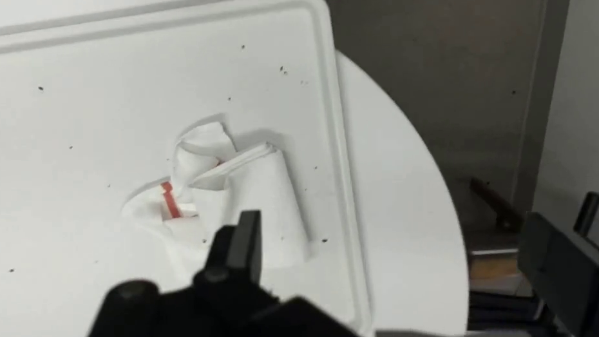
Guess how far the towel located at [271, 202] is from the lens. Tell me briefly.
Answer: Measured from the camera, the towel located at [271, 202] is 58.2 centimeters away.
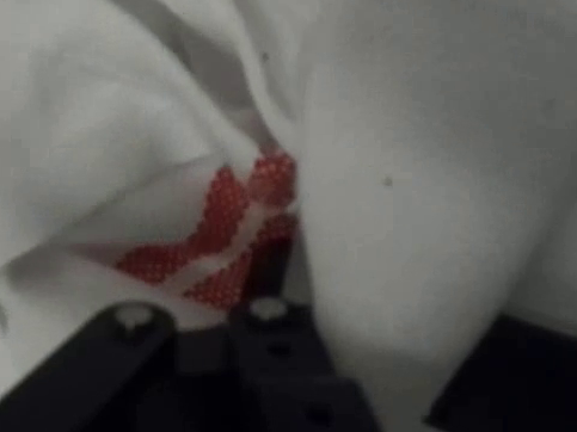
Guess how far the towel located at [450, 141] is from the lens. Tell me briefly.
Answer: Measured from the camera, the towel located at [450, 141] is 14.0 centimeters away.
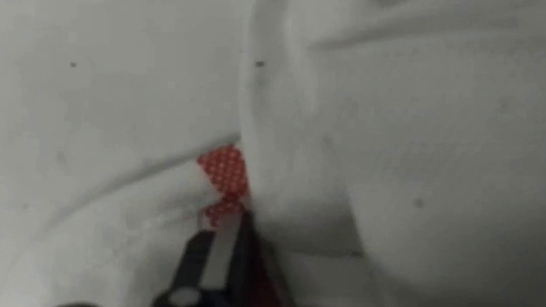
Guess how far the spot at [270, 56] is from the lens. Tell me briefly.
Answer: Measured from the camera, the spot at [270, 56] is 15.6 centimeters away.
